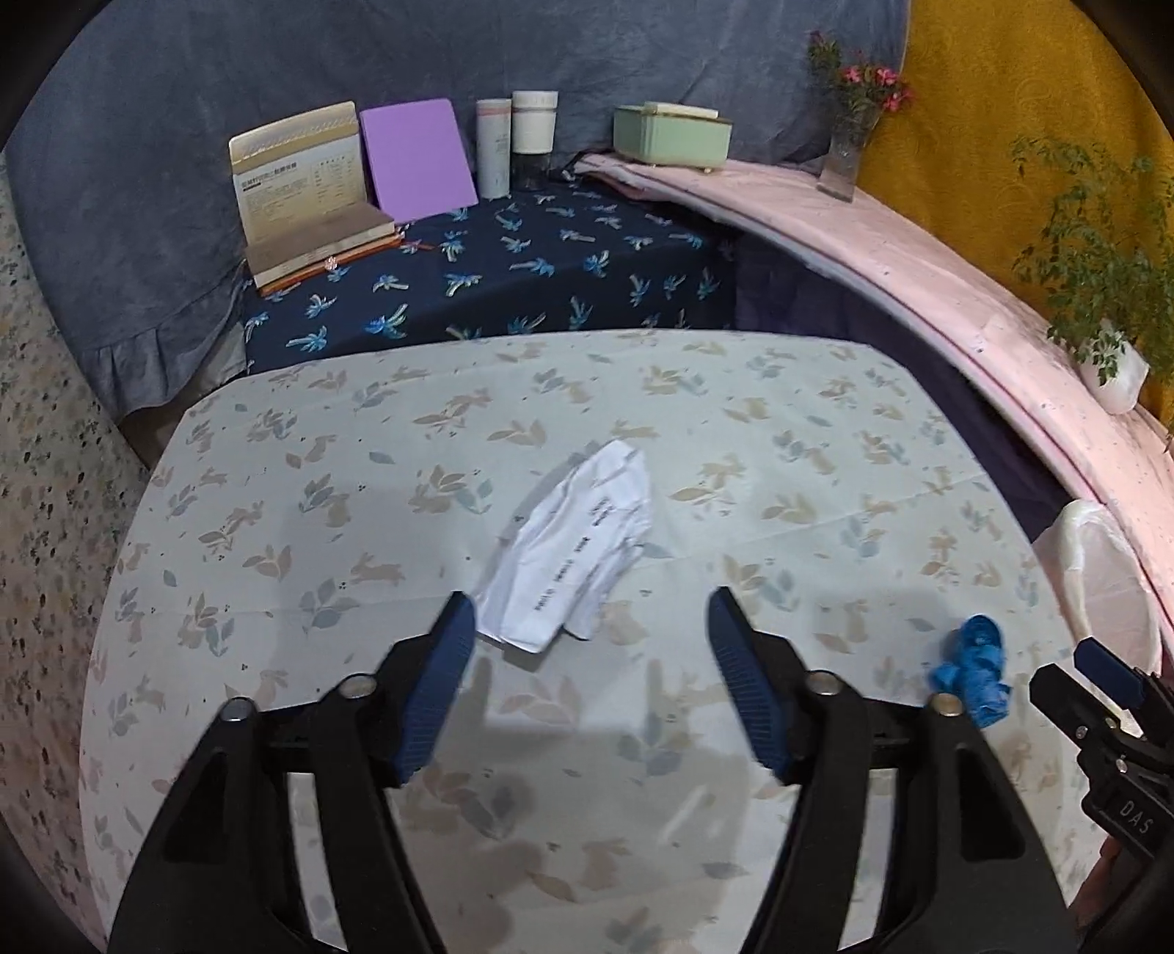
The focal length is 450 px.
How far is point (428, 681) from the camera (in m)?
0.081
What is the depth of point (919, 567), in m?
0.213
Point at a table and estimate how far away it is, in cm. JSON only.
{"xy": [294, 514], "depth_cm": 21.8}
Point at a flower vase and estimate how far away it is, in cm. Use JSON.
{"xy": [844, 140], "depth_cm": 70.6}
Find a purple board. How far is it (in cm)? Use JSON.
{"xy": [419, 158], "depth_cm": 56.1}
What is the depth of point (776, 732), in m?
0.067
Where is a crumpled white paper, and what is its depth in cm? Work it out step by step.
Pixel: (577, 547)
Edge pixels: (527, 520), (617, 580)
Size in pixels = sqrt((617 - 527)^2 + (580 - 520)^2) = 108 px
Actual size ≈ 5.0 cm
Depth = focal length * actual size / size in pixels = 450 * 5.0 / 108 = 20.8 cm
